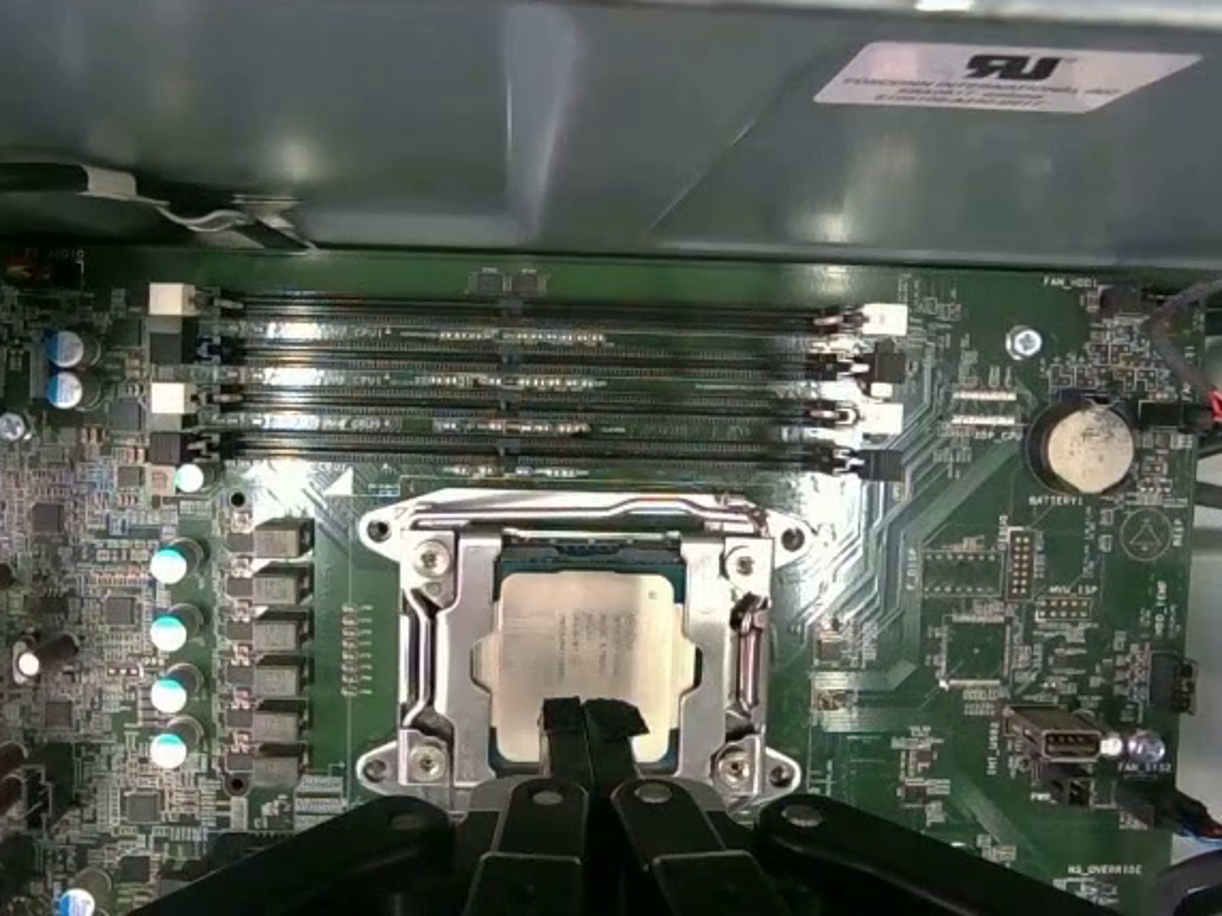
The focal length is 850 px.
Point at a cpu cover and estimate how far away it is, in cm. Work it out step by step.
Position in the image: (484, 619)
Edge pixels: (400, 648), (768, 652)
Apparent size = √((768 − 400)² + (652 − 648)²) = 368 px
Physical size ≈ 8.2 cm
Distance = focal length × physical size ÷ apparent size = 850 × 8.2 ÷ 368 = 18.9 cm
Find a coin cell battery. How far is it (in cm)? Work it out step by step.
Position in the image: (1083, 446)
Edge pixels: (1028, 448), (1135, 448)
Apparent size = 1135 − 1028 = 107 px
Physical size ≈ 2.3 cm
Distance = focal length × physical size ÷ apparent size = 850 × 2.3 ÷ 107 = 18.3 cm
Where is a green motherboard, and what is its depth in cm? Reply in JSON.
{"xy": [966, 619], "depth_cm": 19.7}
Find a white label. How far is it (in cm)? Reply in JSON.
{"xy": [976, 75], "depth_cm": 8.1}
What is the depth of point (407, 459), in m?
0.191
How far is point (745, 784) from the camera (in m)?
0.193
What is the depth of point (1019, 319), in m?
0.194
